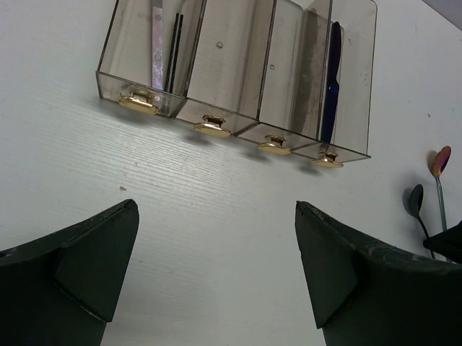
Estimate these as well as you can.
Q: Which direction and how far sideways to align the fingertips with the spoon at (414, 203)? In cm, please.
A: 30.5 cm right.
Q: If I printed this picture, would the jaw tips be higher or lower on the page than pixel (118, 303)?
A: Higher.
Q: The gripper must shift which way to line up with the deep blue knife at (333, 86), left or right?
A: Right.
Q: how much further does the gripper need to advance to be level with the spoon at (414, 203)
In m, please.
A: Roughly 0.169 m.
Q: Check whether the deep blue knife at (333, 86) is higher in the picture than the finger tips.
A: Yes.
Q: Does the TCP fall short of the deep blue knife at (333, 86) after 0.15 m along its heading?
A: Yes.
